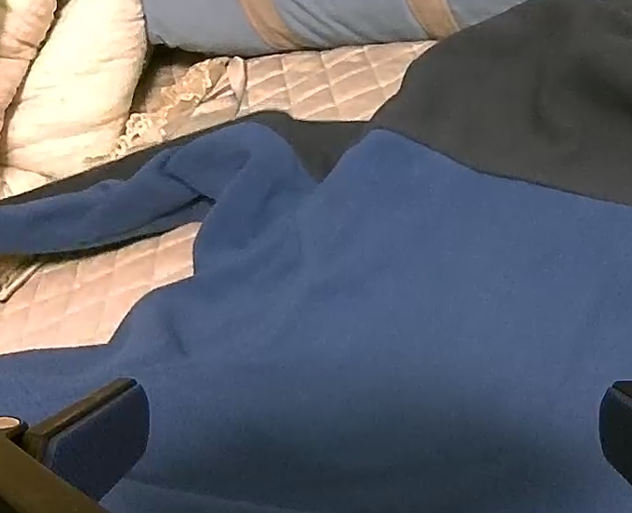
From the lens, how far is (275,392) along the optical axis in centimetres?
32.0

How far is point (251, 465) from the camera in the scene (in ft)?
0.935

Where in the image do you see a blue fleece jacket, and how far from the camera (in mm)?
(571, 293), 305 mm

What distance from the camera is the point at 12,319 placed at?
0.569 meters

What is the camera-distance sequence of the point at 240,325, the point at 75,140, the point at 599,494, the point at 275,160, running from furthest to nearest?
the point at 75,140
the point at 275,160
the point at 240,325
the point at 599,494

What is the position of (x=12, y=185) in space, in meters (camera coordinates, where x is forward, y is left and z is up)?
(0.699, 0.328, 0.073)

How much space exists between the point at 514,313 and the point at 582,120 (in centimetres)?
13.0

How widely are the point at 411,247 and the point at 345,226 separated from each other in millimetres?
44

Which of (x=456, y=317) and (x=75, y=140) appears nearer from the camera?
(x=456, y=317)

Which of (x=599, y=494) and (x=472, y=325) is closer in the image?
(x=599, y=494)

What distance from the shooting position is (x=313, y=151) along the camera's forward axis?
447 millimetres

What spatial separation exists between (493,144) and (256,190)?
0.495 ft

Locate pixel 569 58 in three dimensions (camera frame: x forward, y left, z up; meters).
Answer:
(0.377, -0.147, 0.115)

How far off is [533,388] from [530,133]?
167mm

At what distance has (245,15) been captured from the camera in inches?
27.46

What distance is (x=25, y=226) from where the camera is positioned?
56.2 cm

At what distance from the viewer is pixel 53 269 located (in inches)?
23.75

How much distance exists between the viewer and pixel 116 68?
734mm
